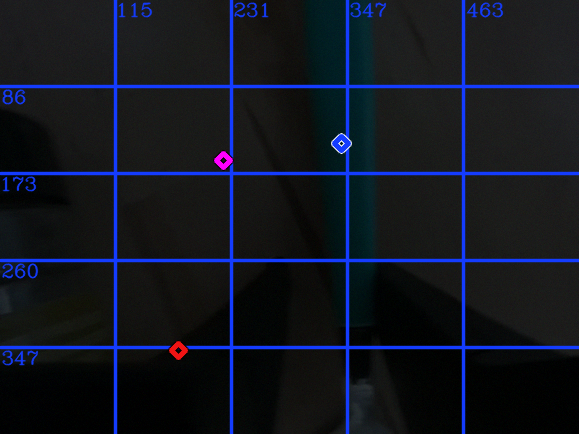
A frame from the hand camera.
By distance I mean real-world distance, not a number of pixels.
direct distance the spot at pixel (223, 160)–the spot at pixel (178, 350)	57 mm
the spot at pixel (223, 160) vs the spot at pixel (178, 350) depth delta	44 mm
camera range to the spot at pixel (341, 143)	94 mm
